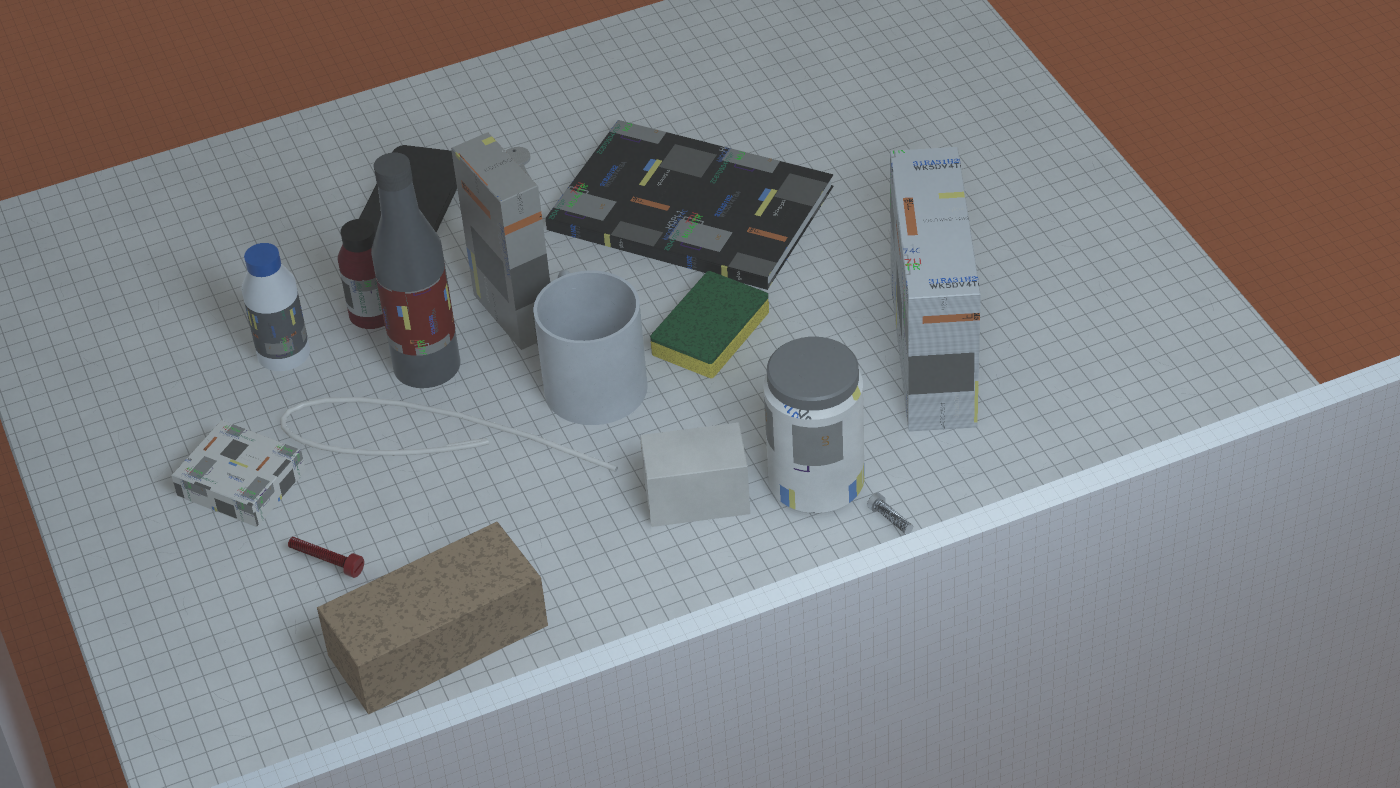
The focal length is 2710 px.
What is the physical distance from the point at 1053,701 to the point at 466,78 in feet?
3.378

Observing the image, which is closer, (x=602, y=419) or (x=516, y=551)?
(x=516, y=551)

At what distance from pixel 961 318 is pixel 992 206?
31.8 cm

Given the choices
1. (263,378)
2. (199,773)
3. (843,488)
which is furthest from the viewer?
(263,378)

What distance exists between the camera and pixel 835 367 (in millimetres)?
2174

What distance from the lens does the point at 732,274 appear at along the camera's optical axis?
245.0cm

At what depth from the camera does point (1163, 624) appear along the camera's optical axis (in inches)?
76.61

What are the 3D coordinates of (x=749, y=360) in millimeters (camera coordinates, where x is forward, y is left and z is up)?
(2380, -43, 29)

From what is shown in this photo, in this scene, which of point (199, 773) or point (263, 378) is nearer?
point (199, 773)

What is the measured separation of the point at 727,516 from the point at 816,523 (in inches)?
2.92

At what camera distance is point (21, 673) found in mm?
3163

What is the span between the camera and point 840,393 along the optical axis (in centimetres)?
215.5

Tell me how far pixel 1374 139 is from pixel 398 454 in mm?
1868

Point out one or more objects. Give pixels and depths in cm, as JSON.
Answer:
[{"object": "bottle", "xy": [412, 282], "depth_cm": 229.0}]

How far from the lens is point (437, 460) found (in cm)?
231.4

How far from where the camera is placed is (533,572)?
213.7cm

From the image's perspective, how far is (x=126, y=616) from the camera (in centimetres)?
220.8

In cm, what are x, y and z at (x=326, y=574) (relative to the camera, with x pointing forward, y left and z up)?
(222.8, 30.7, -14.8)
